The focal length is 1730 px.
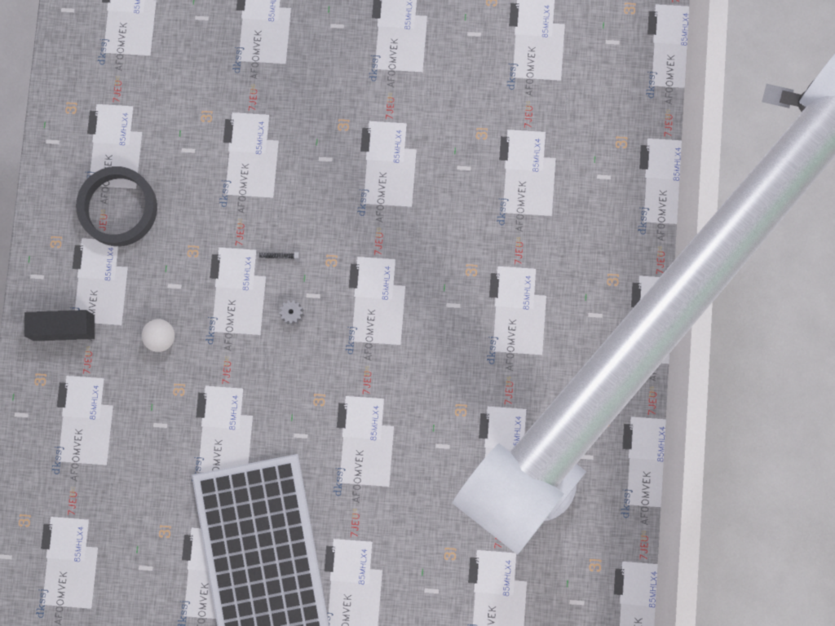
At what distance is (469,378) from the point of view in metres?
2.094

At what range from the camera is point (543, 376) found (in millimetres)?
2089

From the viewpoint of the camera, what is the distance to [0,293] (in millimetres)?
2780

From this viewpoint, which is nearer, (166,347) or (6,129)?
(166,347)

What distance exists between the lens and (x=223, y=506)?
81.53 inches

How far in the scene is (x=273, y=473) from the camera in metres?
2.071

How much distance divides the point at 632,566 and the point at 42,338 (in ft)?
2.507

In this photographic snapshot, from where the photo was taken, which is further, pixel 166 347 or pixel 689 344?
pixel 166 347

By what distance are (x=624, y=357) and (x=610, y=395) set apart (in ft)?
0.121

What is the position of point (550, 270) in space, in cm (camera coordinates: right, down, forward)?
(16.3, -5.2, 211.0)

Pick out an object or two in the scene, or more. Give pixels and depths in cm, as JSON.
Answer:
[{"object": "ball", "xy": [158, 335], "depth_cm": 208.3}, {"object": "block", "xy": [59, 325], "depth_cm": 208.7}]

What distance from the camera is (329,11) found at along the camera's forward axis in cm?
217.7

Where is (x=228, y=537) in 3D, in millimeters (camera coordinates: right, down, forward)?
(-226, 269, 2065)

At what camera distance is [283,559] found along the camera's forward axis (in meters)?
2.057

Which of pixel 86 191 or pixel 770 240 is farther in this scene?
pixel 770 240

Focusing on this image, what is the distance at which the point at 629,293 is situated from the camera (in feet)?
6.889

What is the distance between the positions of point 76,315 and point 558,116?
63.9 centimetres

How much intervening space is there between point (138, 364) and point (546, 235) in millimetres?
525
